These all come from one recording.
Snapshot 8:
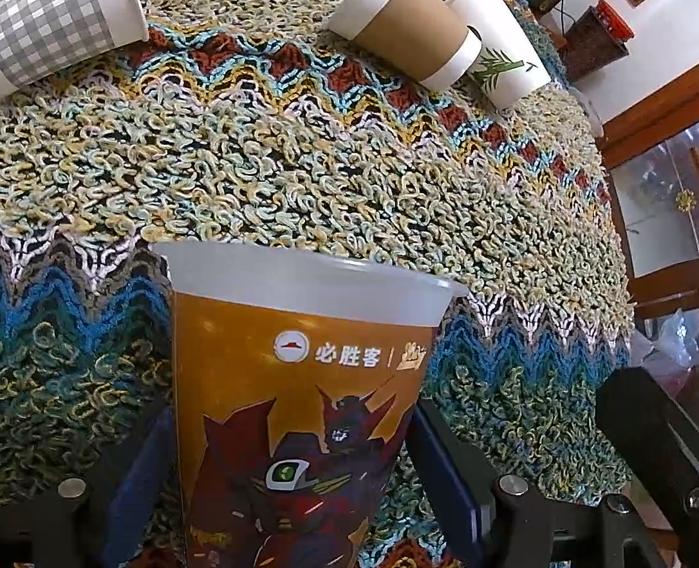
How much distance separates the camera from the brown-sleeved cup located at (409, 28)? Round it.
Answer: ~19 cm
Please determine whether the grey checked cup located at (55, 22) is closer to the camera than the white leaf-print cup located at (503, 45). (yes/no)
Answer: yes
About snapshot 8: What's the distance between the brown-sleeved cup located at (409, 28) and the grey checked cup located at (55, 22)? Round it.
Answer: ~18 cm
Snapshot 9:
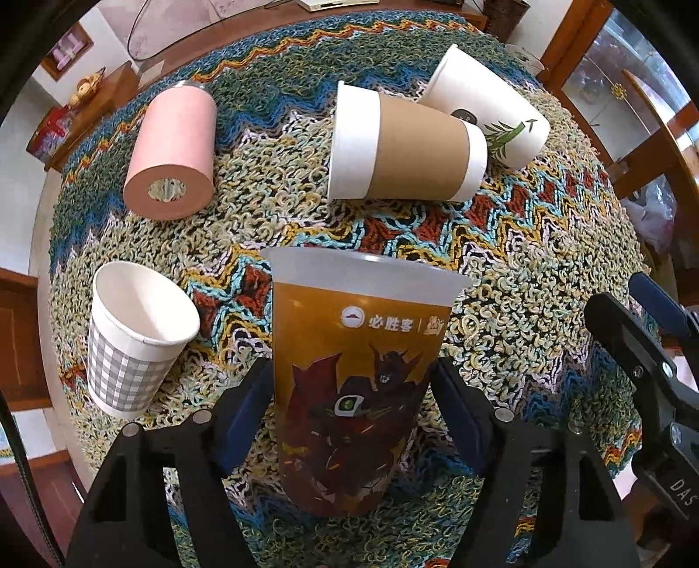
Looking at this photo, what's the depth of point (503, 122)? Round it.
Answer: ~12 cm
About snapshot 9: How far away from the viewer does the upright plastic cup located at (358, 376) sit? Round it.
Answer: ~8 cm
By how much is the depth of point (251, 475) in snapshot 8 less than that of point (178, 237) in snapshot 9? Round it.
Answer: 9 cm
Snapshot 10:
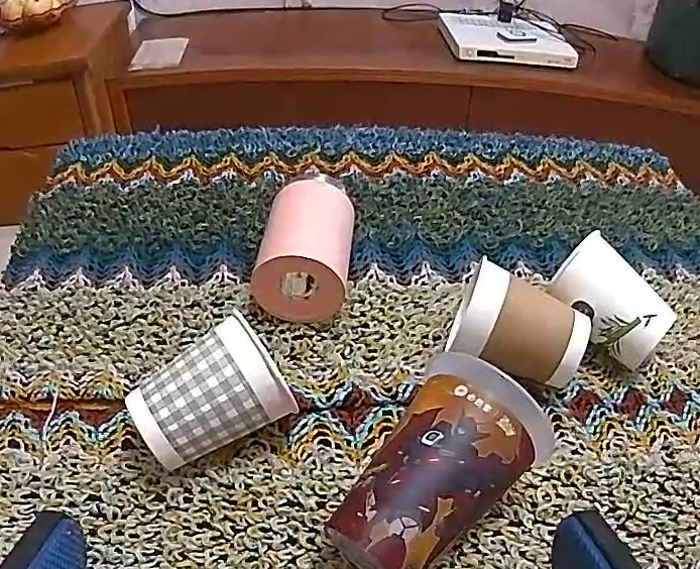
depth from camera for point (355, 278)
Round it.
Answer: ~47 cm
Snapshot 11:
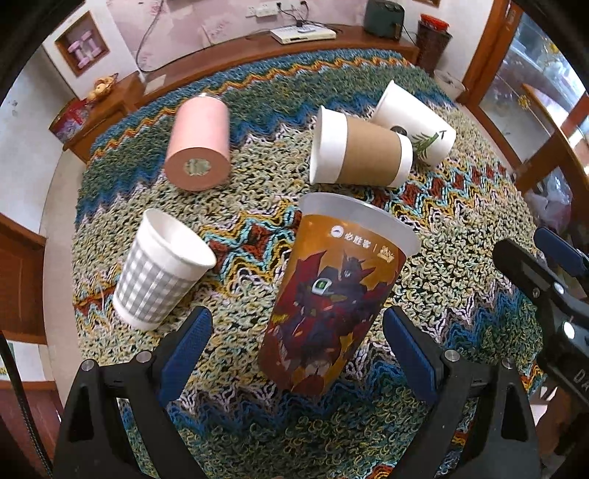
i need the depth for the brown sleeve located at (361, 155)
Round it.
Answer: ~16 cm
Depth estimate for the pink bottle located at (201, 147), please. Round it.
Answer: ~17 cm
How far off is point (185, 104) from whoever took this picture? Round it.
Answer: ~19 cm
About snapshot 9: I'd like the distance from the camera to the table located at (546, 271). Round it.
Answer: ~16 cm
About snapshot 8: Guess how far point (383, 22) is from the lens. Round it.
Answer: ~19 cm
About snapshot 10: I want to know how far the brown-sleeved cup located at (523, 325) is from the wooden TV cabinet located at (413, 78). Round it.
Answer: ~111 cm
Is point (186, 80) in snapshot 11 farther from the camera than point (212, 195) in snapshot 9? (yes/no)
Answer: yes
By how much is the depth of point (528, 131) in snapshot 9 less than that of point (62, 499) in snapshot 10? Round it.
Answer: 21 cm
